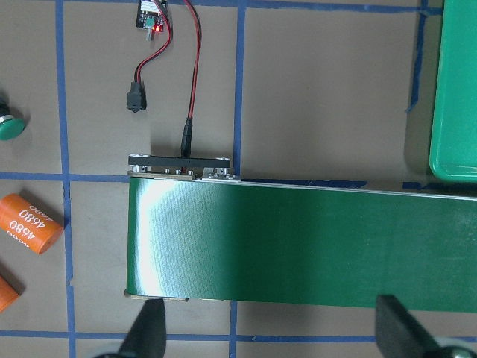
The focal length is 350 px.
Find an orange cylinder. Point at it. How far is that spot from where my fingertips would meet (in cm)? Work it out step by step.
Where the fingertips would meet: pixel (267, 304), depth ≈ 16.0 cm
Orange cylinder: pixel (24, 221), depth ≈ 45.2 cm
Forward = object depth − fingertip depth = 45.2 − 16.0 = 29.2 cm
Right of the fingertips ≈ -29.6 cm
Down from the fingertips ≈ -0.3 cm
Straight-line distance = √(forward² + right² + down²) = √(29.2² + (-29.6)² + (-0.3)²) = 41.6 cm
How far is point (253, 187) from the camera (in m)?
0.417
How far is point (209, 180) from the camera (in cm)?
41.8
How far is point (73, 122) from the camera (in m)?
0.474
